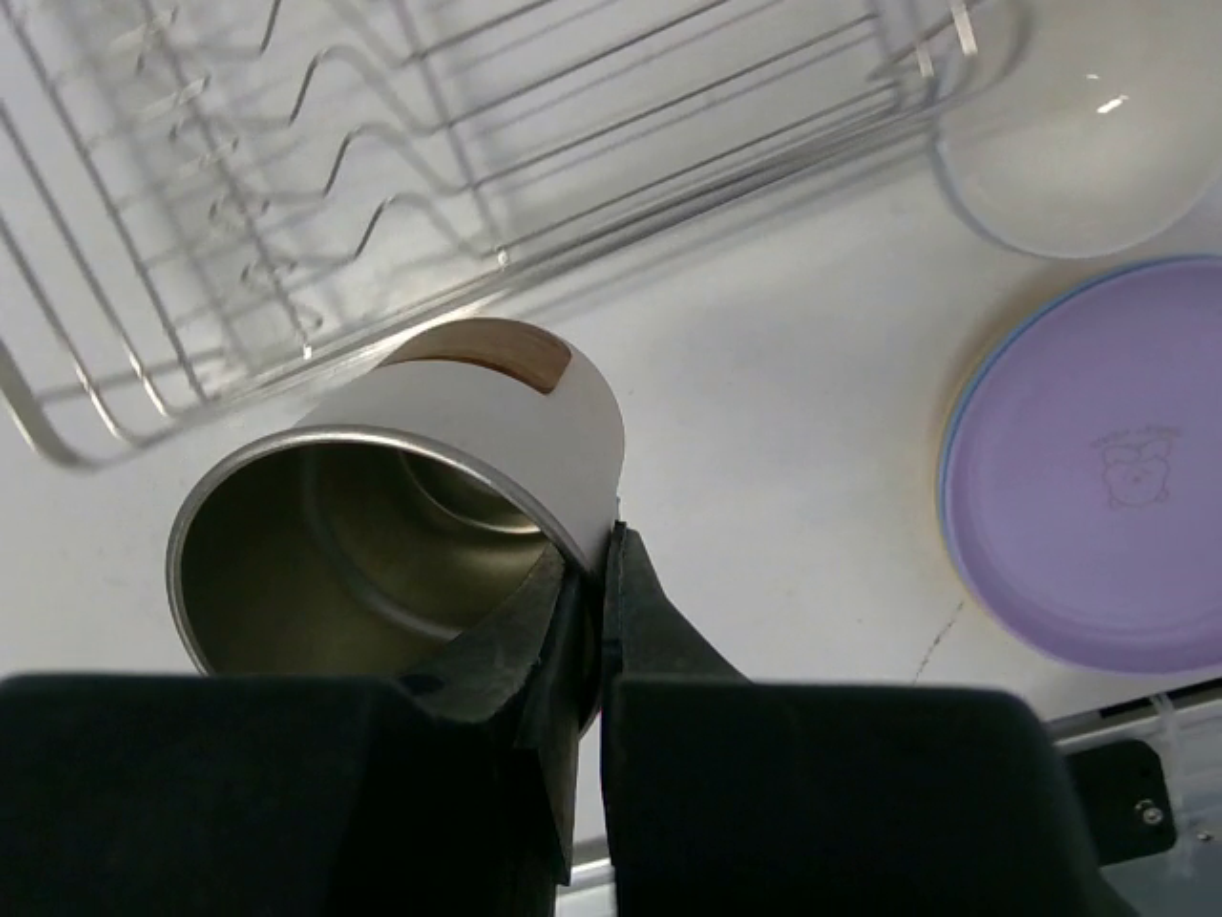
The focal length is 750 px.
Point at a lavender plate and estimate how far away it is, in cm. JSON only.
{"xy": [1117, 469], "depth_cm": 36.4}
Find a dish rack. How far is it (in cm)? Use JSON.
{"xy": [230, 287], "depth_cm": 38.6}
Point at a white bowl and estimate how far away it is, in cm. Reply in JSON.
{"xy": [1079, 153], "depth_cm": 35.4}
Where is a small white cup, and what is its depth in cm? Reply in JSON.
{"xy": [478, 430], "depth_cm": 12.5}
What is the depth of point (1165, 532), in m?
0.367
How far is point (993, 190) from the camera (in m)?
0.359
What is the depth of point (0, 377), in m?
0.405
